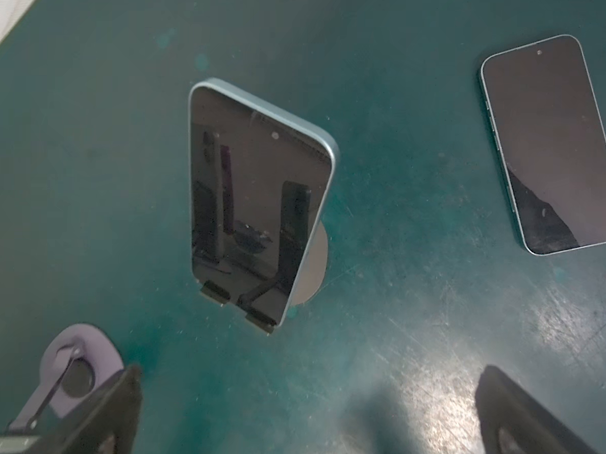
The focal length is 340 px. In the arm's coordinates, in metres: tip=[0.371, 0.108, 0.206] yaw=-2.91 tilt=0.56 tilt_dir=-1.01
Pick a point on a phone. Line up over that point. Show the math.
Phone: at (562, 182)
Going straight down, the gripper lands at: (351, 276)
Error right in the picture ~ 0.157 m
Error up in the picture ~ 0.072 m
Picture right, in the arm's axes = (cos(yaw), sin(yaw)) = (cos(-2.91), sin(-2.91)) = (-0.973, -0.230)
Picture up, in the arm's axes = (-sin(yaw), cos(yaw)) = (0.230, -0.973)
Move = error right * picture right + error up * picture up = 0.157 * (-0.973, -0.230) + 0.072 * (0.230, -0.973) = (-0.136, -0.106) m
New position = tip + move = (0.371, 0.108) + (-0.136, -0.106) = (0.235, 0.002) m
Length of the move = sqrt((-0.136)**2 + (-0.106)**2) = 0.172 m
Lined up before moving (within 0.02 m)? 0.172 >= 0.02, so no
